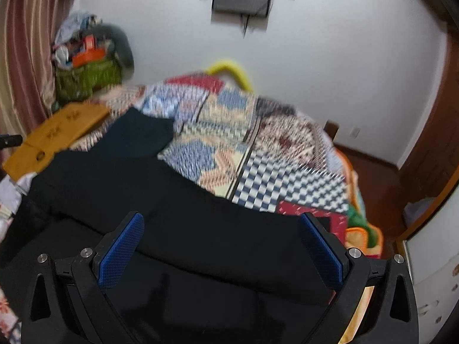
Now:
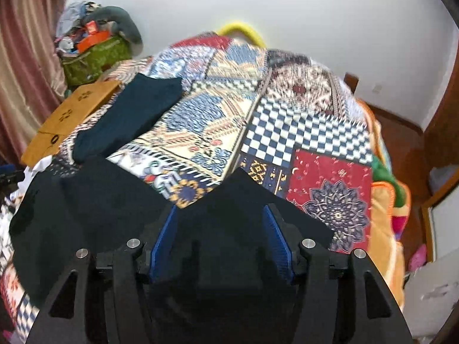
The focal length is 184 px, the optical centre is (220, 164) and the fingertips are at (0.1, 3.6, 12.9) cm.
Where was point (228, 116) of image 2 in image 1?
[221, 167]
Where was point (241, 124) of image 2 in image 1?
[232, 177]
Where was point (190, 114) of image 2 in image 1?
[185, 162]
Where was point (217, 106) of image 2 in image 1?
[211, 157]
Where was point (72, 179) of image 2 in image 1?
[60, 206]
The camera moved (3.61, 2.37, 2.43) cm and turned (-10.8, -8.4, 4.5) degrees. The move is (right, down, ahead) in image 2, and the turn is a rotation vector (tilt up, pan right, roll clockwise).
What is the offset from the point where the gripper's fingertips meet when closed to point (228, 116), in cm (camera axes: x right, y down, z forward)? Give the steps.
Match in image 1: (221, 167)
Lens distortion: small
With the camera's turn undone = (221, 167) rotated by (10.8, 8.4, -4.5) degrees = (247, 131)
Shift in x = 247 - 228 = 19 px
Pixels from centre = 247 - 220 = 27 px
Depth = (focal length × move right - pixels from centre × move ahead) / shift = (184 × 3.61 - 27 × 2.43) / 19 = (664.24 - 65.61) / 19 = 598.63 / 19 = 31.5 cm
Right of the camera ≈ 1.4 cm
Down from the camera ≈ -8.4 cm
Offset = (right, down, depth) - fingertips = (1.4, -8.4, 31.5) - (0.1, 3.6, 12.9) = (1.3, -12.0, 18.6) cm
Would the fingertips close on that exact spot? no
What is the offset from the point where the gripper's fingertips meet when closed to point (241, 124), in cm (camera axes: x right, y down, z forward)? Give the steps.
Match in image 1: (232, 177)
Lens distortion: small
With the camera's turn undone = (232, 177) rotated by (10.8, 8.4, -4.5) degrees = (259, 140)
Shift in x = 259 - 241 = 18 px
Pixels from centre = 259 - 220 = 39 px
Depth = (focal length × move right - pixels from centre × move ahead) / shift = (184 × 3.61 - 39 × 2.43) / 18 = (664.24 - 94.77) / 18 = 569.47 / 18 = 31.6 cm
Right of the camera = (x - centre x) × depth / focal length = (241 - 220) × 31.6 / 184 = 3.6 cm
Down from the camera = (y - centre y) × depth / focal length = (124 - 164) × 31.6 / 184 = -6.9 cm
Offset = (right, down, depth) - fingertips = (3.6, -6.9, 31.6) - (0.1, 3.6, 12.9) = (3.5, -10.5, 18.7) cm
Would the fingertips close on that exact spot? no
